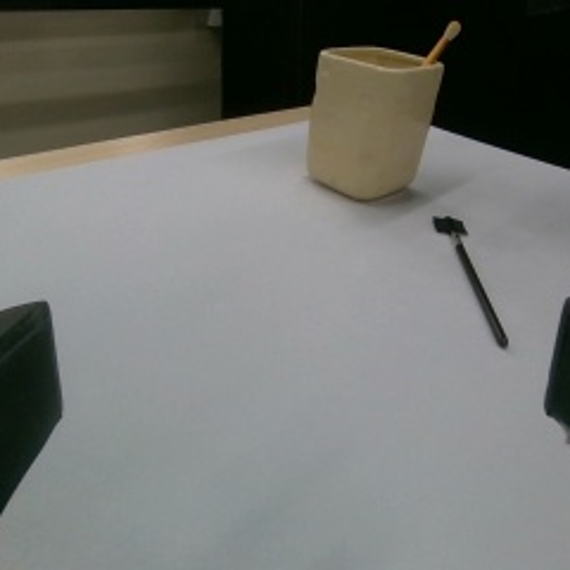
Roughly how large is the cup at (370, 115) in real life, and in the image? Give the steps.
Physical size: about 13.9 cm
Edges: (354, 199), (384, 47)
Apparent size = sqrt((384 - 354)^2 + (199 - 47)^2) = 155 px
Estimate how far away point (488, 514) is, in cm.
20.3
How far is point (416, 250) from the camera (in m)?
0.379
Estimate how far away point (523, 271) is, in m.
0.367
